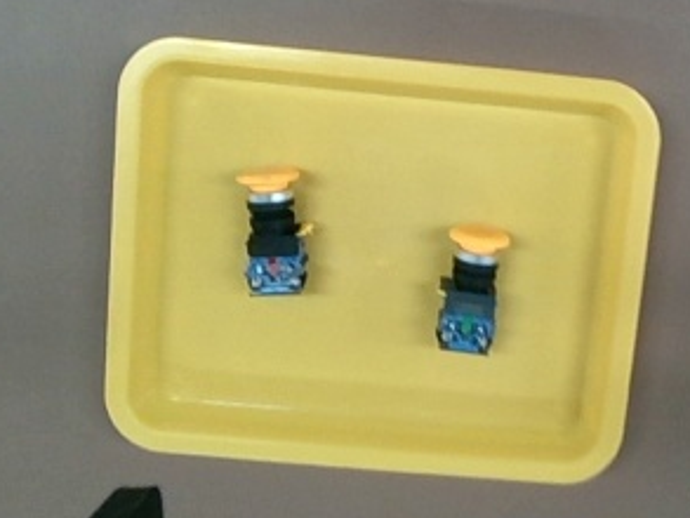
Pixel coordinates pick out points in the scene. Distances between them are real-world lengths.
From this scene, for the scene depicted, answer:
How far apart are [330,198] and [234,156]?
0.220ft

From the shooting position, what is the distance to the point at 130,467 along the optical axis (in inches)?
25.77

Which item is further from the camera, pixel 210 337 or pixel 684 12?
pixel 210 337

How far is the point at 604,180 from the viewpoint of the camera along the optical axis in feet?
1.88

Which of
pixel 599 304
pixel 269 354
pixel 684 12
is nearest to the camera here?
pixel 684 12

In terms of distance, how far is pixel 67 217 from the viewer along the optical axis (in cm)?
62.5

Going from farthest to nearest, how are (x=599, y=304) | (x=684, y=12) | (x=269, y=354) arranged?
(x=269, y=354) > (x=599, y=304) > (x=684, y=12)

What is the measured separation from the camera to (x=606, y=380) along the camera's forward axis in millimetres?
582

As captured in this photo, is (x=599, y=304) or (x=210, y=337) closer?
(x=599, y=304)

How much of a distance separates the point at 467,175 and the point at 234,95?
15.7 cm

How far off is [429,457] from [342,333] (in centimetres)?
9.9

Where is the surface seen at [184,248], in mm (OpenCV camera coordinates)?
(-101, -8, 619)

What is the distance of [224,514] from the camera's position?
2.140ft

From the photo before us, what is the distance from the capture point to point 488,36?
56.4cm

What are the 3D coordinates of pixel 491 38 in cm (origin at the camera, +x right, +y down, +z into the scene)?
(9.2, -14.0, 56.5)

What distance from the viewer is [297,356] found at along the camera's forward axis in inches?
24.64

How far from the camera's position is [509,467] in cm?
59.9

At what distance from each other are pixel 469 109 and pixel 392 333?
0.514 ft

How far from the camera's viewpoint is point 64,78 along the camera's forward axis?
0.61 meters

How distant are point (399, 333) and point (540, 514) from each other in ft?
0.52

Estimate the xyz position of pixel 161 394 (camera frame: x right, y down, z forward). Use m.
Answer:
(-0.118, 0.088, 0.639)

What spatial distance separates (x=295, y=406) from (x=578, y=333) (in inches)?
7.68
